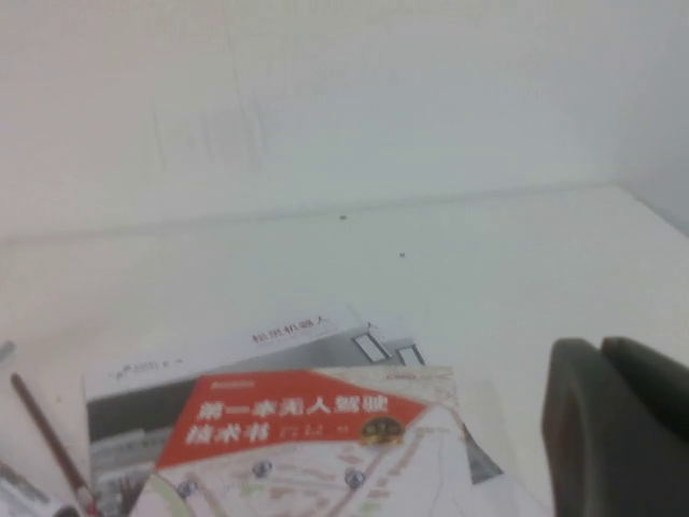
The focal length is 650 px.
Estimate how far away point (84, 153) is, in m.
0.773
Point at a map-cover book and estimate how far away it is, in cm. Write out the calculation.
Position in the image: (369, 441)
Edges: (169, 441), (468, 441)
Apparent span = 468 - 169 = 299 px
Actual span ≈ 17.8 cm
Distance from the camera = focal length * actual span / apparent span = 650 * 17.8 / 299 = 38.7 cm
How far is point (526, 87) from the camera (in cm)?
72.6
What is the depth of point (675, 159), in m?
0.779
